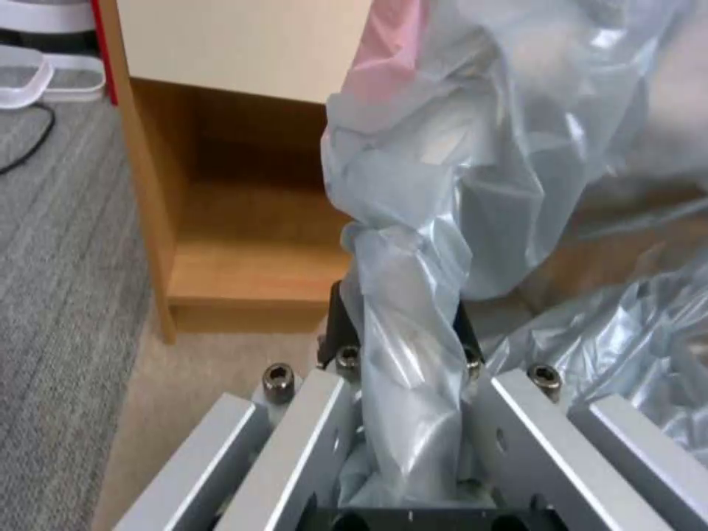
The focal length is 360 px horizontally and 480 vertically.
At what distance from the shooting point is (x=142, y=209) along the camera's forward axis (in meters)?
0.363

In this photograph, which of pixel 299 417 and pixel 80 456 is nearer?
pixel 299 417

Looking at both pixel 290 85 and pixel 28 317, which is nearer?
pixel 290 85

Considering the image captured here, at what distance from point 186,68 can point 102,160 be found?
0.481 meters

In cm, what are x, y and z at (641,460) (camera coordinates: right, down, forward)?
(5.6, 2.9, 7.0)

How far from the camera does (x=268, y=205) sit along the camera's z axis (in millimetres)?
561

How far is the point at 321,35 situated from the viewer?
0.974ft

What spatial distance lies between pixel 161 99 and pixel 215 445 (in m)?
0.394

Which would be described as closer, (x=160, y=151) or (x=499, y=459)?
(x=499, y=459)

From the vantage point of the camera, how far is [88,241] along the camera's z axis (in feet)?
1.770

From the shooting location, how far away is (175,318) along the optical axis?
463 mm

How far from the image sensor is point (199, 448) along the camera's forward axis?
0.076 meters

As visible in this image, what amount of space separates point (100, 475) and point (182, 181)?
28.1cm

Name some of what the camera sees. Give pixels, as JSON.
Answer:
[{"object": "bag", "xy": [401, 310]}]

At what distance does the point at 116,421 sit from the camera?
40.5 centimetres

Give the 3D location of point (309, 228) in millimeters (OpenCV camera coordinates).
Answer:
(-71, -41, 550)

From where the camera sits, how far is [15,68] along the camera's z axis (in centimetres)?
73.6

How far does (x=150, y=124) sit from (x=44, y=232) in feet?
1.049
